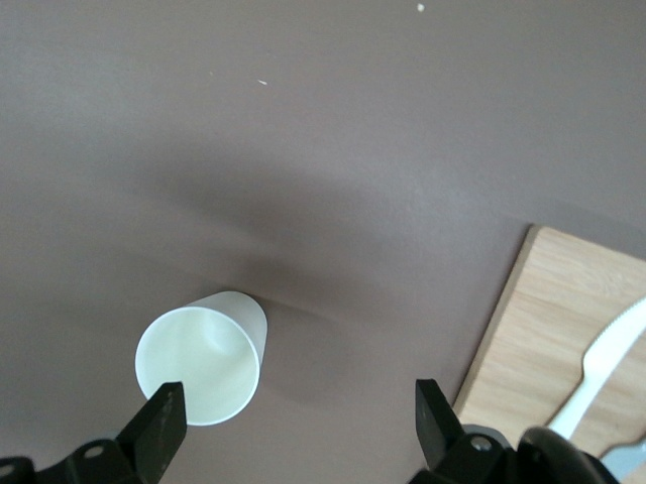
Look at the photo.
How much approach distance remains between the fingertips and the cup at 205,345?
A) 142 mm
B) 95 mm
A)
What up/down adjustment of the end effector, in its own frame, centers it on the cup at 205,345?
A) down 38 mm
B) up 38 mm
A)
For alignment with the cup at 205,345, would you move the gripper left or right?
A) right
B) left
B)
